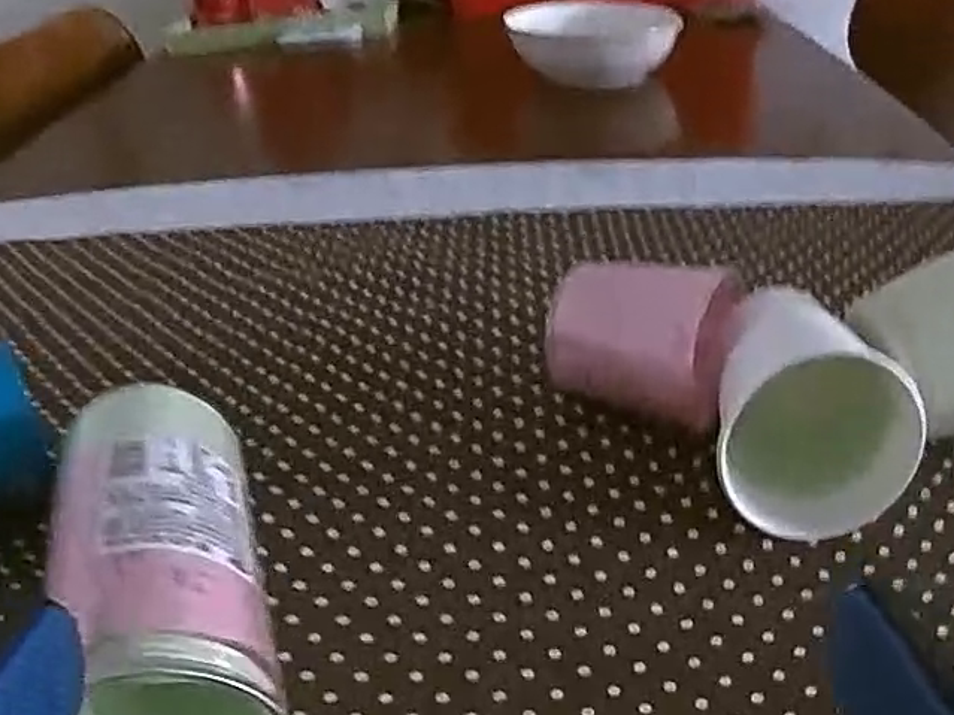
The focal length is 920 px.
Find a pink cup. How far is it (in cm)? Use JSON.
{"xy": [638, 341], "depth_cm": 35.2}
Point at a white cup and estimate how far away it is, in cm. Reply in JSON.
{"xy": [818, 438], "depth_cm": 32.0}
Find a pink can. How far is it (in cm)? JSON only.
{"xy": [159, 593], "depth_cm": 22.3}
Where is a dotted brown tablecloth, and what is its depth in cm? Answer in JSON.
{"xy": [542, 685], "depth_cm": 27.0}
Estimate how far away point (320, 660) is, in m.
0.284
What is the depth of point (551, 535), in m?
0.327
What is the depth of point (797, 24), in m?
1.336
